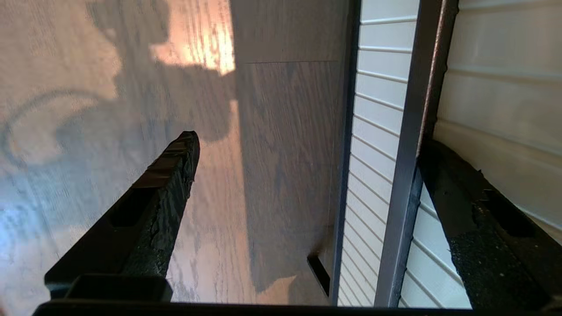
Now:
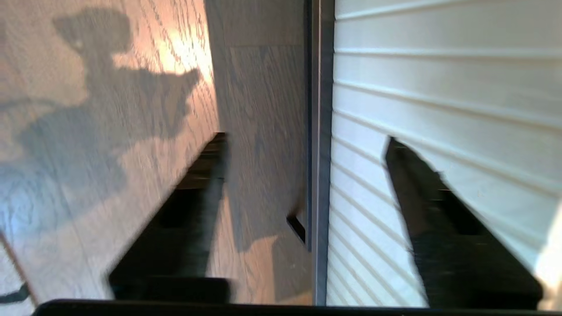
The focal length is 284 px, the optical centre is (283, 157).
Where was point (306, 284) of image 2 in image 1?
out of view
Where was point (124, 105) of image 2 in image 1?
[121, 132]
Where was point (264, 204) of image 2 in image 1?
[282, 242]
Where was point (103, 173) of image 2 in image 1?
[96, 208]
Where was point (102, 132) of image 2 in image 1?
[95, 162]
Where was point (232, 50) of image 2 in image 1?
[253, 67]
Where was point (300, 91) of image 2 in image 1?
[333, 116]
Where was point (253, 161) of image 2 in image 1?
[273, 195]
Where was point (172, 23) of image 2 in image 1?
[181, 34]
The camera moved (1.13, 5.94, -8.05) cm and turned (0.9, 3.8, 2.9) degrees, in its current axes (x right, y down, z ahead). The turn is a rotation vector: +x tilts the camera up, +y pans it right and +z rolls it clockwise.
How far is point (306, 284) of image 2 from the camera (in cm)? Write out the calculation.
Same point in image 1: out of view, so can't triangulate
Depth ≈ 67.0 cm
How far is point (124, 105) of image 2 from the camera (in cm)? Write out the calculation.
Same point in image 1: (121, 132)
Lens distortion: small
Corrected for the turn = (121, 132) rotated by (-0.9, -3.8, -2.9) degrees = (94, 145)
Shift in y = 145 − 105 = 40 px
Pixels from centre = 145 − 157 = -12 px
Depth = (focal length × move down − pixels from centre × move ahead) ÷ shift = (284 × 5.94 − (-12) × (-8.05)) ÷ 40 = (1686.96 − 96.6) ÷ 40 = 1590.36 ÷ 40 = 39.8 cm
